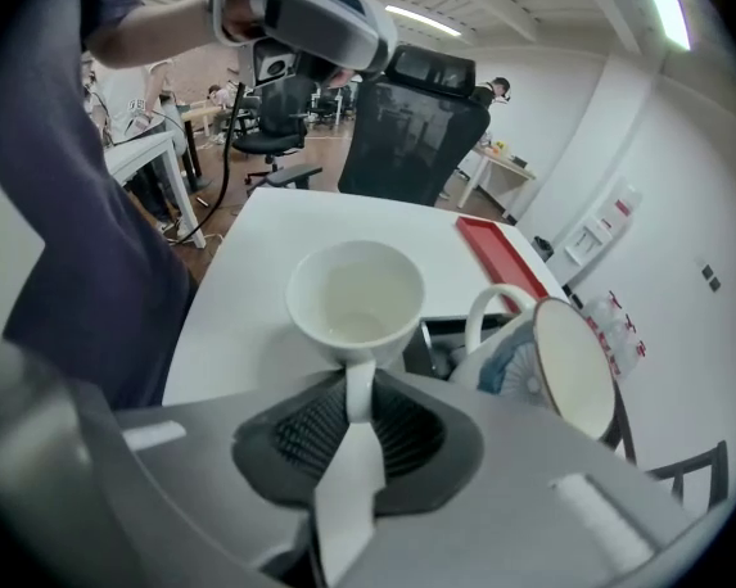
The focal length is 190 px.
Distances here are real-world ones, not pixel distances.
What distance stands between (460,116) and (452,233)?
21.73 inches

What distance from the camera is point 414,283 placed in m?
0.13

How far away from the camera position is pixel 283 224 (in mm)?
241

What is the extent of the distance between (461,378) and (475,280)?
18.8 centimetres

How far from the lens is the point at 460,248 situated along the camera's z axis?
29.6cm

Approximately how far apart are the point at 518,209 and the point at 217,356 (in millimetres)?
3206

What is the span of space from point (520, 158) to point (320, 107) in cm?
421.3

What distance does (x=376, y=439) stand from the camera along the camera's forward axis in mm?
132

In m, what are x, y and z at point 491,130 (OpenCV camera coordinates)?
(1.962, -2.501, 2.091)

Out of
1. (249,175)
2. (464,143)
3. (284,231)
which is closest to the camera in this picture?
(284,231)

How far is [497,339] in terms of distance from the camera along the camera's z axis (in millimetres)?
95

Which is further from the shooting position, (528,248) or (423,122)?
(423,122)

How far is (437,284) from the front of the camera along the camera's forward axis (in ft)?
0.78

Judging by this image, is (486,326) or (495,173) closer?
(486,326)

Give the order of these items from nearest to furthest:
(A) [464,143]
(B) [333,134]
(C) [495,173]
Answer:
(A) [464,143]
(C) [495,173]
(B) [333,134]

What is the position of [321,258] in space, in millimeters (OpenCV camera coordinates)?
(-32, -24, 128)

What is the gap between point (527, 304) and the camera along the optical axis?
0.09 m

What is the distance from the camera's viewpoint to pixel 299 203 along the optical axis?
276 millimetres

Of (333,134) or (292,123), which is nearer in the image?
(292,123)

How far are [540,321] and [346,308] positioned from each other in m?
0.12

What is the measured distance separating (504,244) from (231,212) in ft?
5.93

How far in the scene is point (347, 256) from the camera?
5.28 inches

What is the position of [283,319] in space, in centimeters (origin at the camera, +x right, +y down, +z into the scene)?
(-7.8, 2.4, 17.1)
